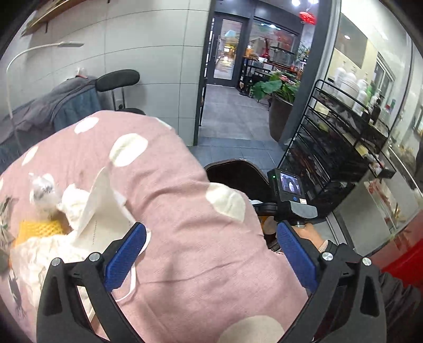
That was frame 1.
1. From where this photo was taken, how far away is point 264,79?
~326.3cm
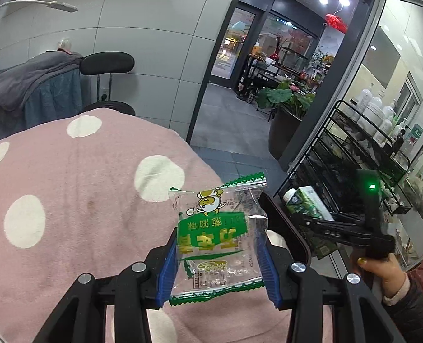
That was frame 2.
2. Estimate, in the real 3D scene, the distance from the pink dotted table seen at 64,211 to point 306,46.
~525.5cm
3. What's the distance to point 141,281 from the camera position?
~6.7cm
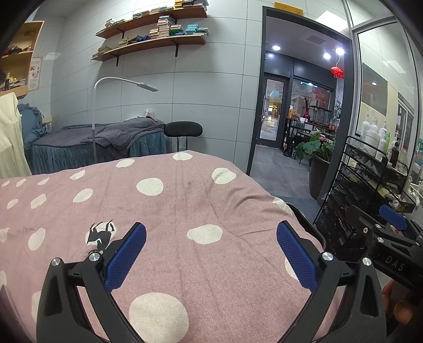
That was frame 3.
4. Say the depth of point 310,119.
~373.3cm
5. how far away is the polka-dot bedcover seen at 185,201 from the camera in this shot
~37.5cm
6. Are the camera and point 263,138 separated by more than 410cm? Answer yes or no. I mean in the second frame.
no
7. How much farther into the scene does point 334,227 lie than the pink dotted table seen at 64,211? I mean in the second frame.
~2.8cm
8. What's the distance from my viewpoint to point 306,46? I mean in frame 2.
~354.4cm
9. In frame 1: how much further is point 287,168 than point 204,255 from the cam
~101.9cm
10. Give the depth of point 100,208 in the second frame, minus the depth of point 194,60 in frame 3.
-94.3cm
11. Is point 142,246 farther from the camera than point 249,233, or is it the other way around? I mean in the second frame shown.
point 142,246
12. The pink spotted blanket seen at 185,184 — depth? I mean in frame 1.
~20.2cm
